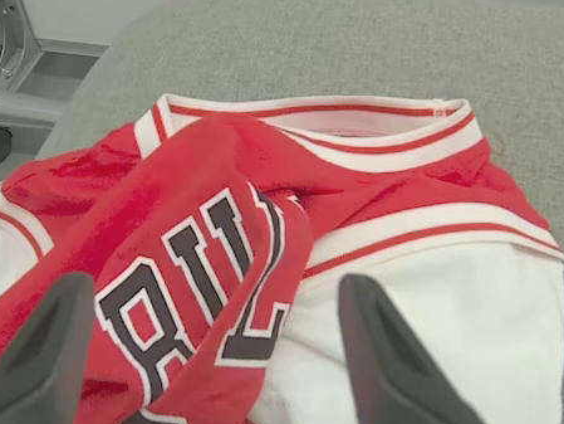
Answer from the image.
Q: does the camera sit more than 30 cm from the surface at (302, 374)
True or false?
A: false
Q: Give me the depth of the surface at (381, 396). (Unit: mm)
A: 83
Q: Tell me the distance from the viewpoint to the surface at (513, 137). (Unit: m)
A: 0.316
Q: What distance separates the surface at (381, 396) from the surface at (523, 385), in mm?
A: 155
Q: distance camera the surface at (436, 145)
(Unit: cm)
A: 27.8
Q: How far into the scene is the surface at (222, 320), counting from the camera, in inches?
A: 7.0
